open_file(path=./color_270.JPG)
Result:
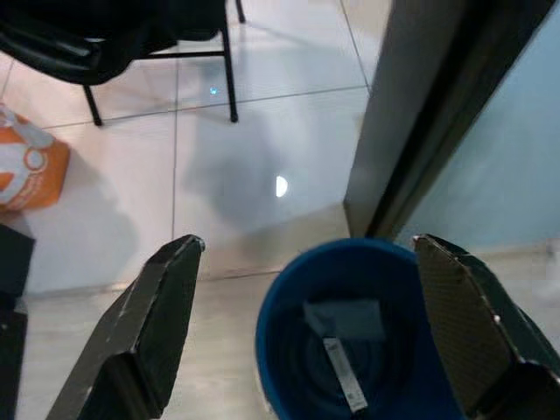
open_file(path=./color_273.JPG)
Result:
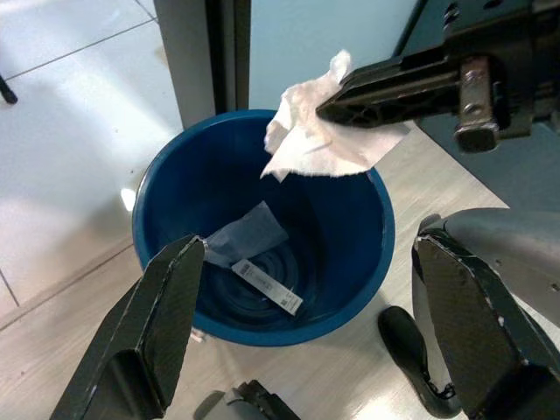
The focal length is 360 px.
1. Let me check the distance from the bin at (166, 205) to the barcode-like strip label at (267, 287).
Roughly 24.3 cm
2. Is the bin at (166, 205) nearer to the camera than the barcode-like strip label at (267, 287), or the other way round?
The bin
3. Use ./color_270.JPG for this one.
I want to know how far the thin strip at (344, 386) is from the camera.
Roughly 64.4 cm
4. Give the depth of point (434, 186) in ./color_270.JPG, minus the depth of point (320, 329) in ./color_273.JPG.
9.8 cm
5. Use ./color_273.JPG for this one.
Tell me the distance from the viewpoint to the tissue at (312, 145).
Roughly 19.3 cm
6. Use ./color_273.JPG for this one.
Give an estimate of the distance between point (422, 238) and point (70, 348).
Roughly 66.3 cm
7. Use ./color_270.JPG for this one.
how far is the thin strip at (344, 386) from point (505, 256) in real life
Roughly 47.2 cm
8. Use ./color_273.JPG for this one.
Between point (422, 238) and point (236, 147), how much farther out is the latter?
Roughly 39.2 cm
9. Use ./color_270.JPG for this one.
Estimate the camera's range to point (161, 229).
Roughly 84.9 cm
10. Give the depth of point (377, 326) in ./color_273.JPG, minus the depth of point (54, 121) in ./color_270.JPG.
-31.0 cm
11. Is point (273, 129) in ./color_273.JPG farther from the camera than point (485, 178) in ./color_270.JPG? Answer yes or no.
No
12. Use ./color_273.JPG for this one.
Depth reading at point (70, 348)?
Roughly 58.8 cm
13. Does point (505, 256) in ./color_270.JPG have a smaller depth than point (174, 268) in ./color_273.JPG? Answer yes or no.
No
